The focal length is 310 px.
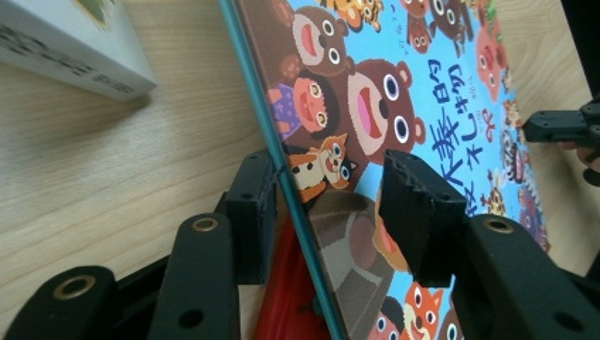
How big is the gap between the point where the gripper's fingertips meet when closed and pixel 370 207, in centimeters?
2.8

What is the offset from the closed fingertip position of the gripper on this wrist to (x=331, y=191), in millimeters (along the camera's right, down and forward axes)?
(1, 6, -2)

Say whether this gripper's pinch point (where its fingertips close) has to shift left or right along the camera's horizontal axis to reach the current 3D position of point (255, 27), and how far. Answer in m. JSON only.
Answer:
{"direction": "left", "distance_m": 0.024}

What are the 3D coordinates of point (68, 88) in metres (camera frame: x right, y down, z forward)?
(-0.090, -0.032, 0.118)

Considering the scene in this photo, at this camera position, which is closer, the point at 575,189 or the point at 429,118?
the point at 429,118

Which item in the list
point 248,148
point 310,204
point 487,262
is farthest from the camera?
point 248,148

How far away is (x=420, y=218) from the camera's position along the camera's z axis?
8.1 centimetres

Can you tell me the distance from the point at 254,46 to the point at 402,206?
67mm

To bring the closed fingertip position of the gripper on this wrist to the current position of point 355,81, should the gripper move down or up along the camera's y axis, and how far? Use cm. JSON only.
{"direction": "up", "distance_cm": 4.1}

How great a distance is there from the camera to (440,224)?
0.076 m

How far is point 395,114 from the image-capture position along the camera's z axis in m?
0.157

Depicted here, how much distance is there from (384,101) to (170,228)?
0.375 ft

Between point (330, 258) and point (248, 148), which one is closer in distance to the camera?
point (330, 258)

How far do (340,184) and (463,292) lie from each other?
54mm

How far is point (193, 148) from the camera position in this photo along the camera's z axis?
13.9cm

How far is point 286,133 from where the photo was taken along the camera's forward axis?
9.9 centimetres

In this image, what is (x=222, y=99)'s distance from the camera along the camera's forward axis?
14.9cm

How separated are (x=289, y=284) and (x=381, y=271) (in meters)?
0.045

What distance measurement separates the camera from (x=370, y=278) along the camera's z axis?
0.118 metres

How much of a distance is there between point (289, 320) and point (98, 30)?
5.32 inches

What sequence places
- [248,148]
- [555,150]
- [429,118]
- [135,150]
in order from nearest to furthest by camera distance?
[135,150] → [248,148] → [429,118] → [555,150]

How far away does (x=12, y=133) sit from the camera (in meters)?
0.108

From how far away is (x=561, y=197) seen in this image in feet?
1.070

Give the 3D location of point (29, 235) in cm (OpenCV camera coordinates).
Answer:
(-9.4, 2.3, 10.6)

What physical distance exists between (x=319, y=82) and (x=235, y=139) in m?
0.055

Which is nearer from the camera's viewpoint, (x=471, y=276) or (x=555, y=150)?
(x=471, y=276)

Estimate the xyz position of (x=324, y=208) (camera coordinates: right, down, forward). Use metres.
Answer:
(0.008, 0.013, 0.104)
